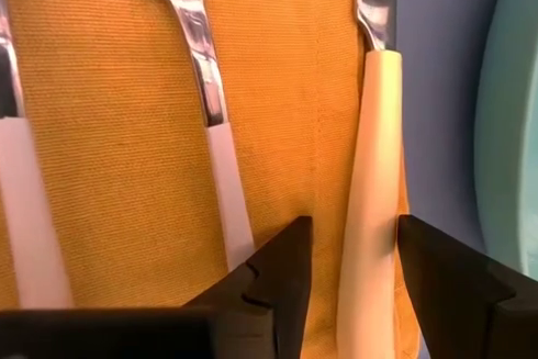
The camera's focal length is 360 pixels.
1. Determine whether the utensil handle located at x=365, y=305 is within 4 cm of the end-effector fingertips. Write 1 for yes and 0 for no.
1
